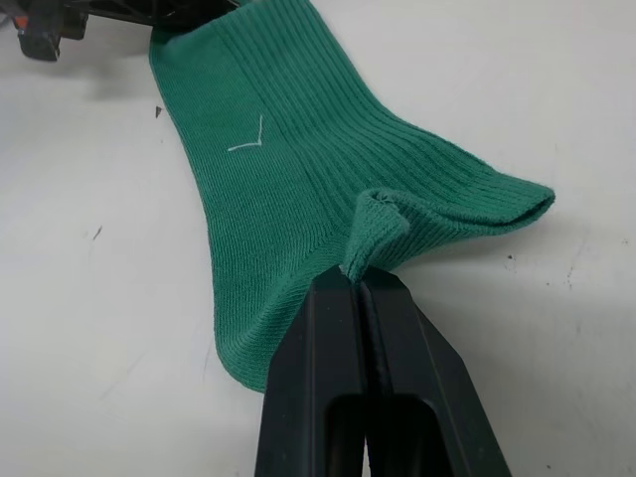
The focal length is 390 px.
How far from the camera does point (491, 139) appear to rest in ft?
0.420

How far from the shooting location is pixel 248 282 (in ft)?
0.390

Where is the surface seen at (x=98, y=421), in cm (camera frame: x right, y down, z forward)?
(-6.8, 5.8, 11.9)

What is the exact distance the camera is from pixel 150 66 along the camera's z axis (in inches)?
7.08

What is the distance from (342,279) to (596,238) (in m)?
0.083

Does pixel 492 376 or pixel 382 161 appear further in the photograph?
pixel 382 161

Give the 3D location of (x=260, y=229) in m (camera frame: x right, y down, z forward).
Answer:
(-0.019, -0.002, 0.127)

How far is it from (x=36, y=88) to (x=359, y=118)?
17.4 cm

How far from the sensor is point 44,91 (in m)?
0.197

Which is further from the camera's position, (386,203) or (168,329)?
(168,329)

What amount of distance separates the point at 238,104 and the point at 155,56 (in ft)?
0.190

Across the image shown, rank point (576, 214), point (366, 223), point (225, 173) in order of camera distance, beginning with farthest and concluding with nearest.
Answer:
point (225, 173) → point (576, 214) → point (366, 223)

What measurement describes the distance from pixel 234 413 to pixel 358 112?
0.111 m

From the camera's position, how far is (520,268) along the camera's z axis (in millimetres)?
112

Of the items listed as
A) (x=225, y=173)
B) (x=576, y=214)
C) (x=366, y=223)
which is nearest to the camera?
(x=366, y=223)

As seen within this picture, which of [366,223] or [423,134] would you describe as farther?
[423,134]

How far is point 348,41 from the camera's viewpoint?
0.166m

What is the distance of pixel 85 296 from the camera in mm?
139

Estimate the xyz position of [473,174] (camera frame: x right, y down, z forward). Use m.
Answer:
(0.049, -0.019, 0.122)

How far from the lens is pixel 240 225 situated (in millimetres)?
129

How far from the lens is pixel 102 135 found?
17.5cm

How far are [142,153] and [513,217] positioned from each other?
14.4 cm

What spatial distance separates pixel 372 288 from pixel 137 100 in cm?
15.8
